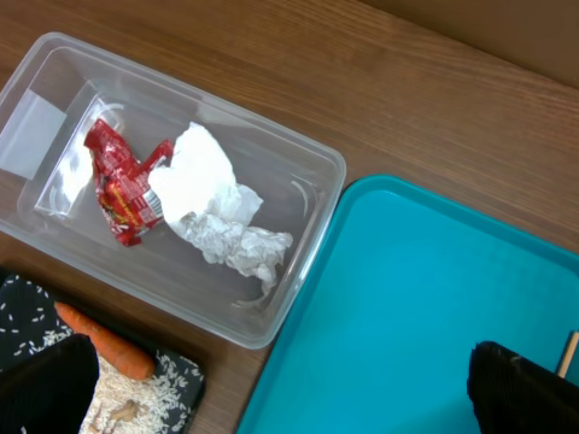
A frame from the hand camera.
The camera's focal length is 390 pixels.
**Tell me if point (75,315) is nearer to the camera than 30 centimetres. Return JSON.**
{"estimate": false}

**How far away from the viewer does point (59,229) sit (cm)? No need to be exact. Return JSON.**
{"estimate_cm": 44}

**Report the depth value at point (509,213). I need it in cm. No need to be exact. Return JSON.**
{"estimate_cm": 44}

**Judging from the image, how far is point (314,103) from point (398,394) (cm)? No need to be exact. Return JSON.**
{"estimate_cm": 34}

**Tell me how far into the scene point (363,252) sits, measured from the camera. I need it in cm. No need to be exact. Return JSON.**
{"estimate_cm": 43}

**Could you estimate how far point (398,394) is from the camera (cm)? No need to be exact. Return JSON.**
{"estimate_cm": 41}

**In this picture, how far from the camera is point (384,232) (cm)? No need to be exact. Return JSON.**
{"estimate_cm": 43}

